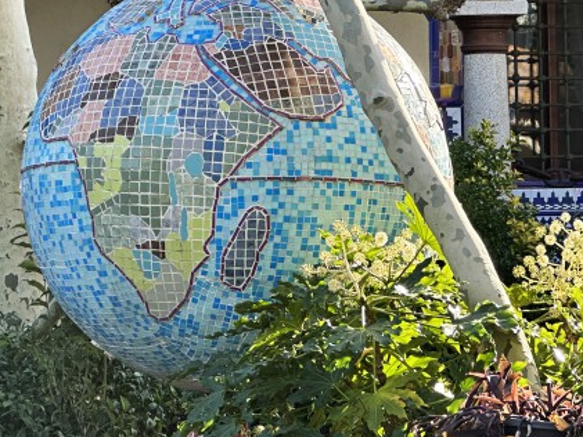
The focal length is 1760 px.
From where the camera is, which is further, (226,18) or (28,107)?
(28,107)

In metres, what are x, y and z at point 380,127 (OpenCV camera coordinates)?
(0.26, -0.27, 5.18)

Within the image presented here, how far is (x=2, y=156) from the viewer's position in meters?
7.60

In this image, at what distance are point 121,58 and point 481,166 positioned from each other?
7.48 meters

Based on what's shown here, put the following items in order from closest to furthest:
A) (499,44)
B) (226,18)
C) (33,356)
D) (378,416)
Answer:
(378,416), (226,18), (33,356), (499,44)

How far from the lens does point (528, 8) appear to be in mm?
14946

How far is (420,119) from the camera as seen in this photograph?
5704mm

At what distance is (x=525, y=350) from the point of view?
492cm

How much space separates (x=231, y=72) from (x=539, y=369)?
4.24ft

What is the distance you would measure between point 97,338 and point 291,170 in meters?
0.90

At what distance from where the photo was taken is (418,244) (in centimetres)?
541

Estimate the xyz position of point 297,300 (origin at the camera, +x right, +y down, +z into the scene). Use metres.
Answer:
(0.02, 0.24, 5.04)

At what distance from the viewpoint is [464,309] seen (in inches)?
201

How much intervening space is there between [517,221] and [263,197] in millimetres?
7097

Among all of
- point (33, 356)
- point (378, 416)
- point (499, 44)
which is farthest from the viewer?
point (499, 44)

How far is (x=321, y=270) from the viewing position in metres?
5.03

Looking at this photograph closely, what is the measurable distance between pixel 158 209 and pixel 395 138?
2.45 ft

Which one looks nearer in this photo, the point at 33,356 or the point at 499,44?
the point at 33,356

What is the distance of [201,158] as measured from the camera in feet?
17.3

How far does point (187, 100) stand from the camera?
17.5 feet

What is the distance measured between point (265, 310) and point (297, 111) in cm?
68

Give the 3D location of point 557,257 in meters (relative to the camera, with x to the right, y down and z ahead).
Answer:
(2.06, 0.30, 13.73)

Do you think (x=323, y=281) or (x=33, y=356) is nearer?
(x=323, y=281)
